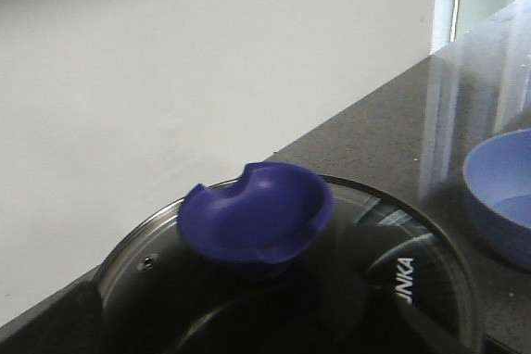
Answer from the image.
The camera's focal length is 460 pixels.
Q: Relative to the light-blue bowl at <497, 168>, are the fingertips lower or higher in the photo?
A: lower
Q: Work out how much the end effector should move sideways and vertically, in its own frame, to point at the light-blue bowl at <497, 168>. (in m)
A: right: 0.241 meters, down: 0.059 meters
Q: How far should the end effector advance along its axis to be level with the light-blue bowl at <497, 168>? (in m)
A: 0.294 meters
